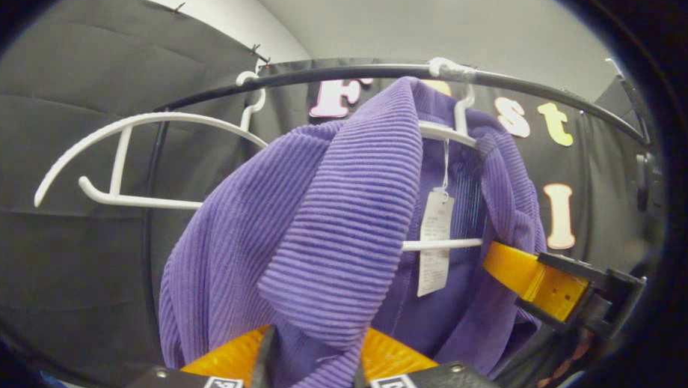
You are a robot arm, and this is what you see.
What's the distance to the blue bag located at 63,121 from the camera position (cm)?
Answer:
blue bag not found
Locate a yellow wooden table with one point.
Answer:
no yellow wooden table in this image
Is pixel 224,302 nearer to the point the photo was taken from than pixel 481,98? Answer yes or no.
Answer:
yes
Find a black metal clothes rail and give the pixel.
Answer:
346,71
